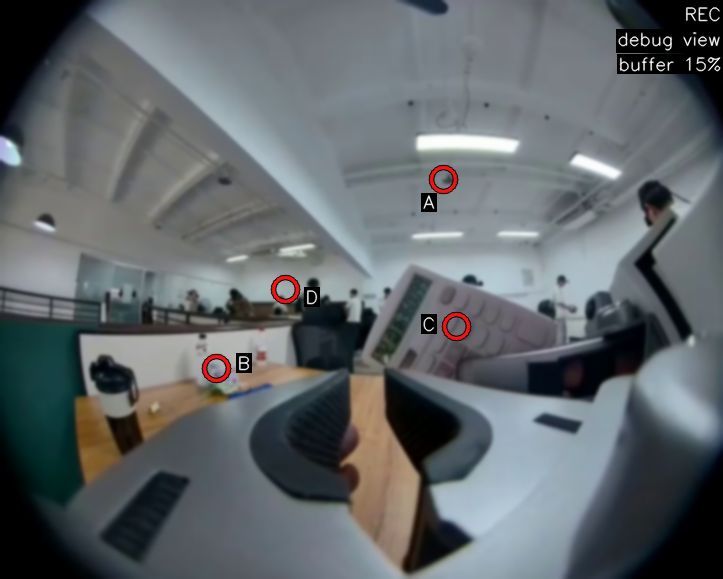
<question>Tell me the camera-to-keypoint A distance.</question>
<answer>1.9 m</answer>
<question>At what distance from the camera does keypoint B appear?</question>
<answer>0.5 m</answer>
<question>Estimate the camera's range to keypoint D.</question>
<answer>5.0 m</answer>
